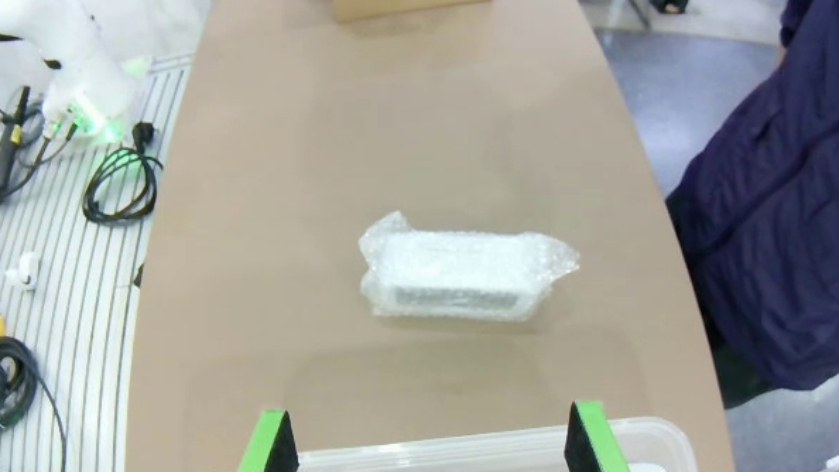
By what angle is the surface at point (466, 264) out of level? 4°
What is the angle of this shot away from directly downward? 30°
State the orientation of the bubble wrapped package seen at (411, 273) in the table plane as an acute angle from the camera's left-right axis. 10°
